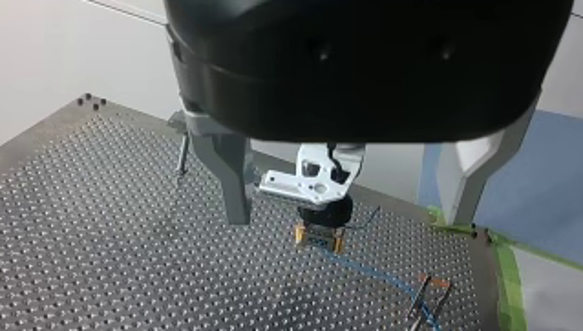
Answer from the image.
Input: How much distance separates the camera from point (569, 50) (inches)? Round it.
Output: 58
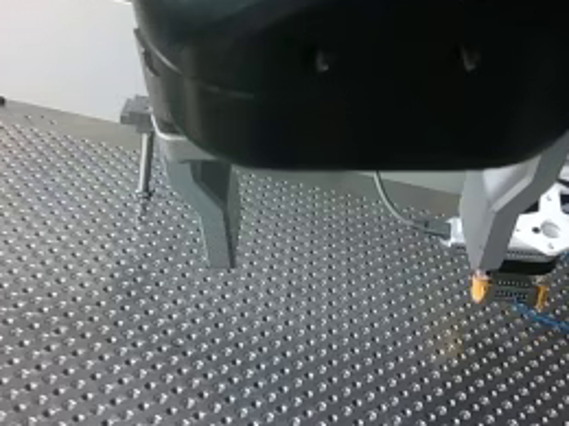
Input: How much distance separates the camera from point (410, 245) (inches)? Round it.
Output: 29
